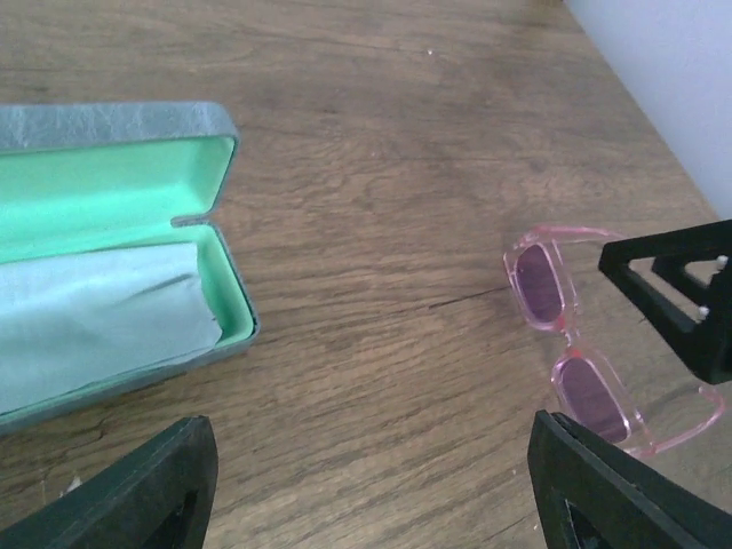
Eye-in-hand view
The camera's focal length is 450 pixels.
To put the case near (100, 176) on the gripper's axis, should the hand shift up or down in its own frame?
Up

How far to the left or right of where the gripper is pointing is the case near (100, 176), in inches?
Left: 4.4 in

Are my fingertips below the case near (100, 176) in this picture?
Yes

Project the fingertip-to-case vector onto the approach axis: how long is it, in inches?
4.3 in

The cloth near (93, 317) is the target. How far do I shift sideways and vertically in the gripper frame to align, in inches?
Left: 4.7 in; down: 1.0 in

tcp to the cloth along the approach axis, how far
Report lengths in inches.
3.7 in

